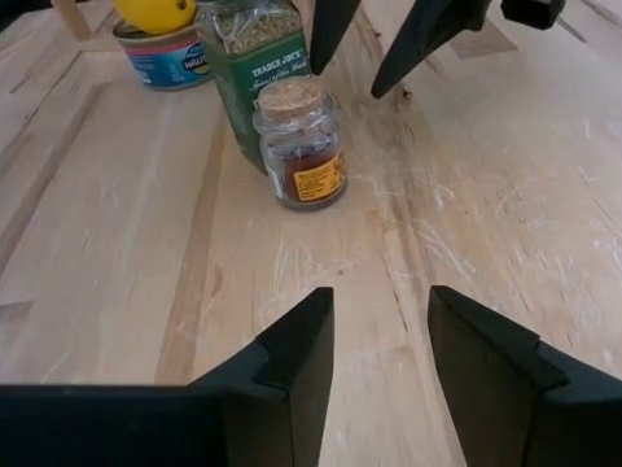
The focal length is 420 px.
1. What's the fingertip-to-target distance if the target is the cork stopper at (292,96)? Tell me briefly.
Distance from the claw tips to the cork stopper at (292,96) is estimated at 0.123 m.
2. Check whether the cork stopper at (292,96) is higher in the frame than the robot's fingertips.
Yes.
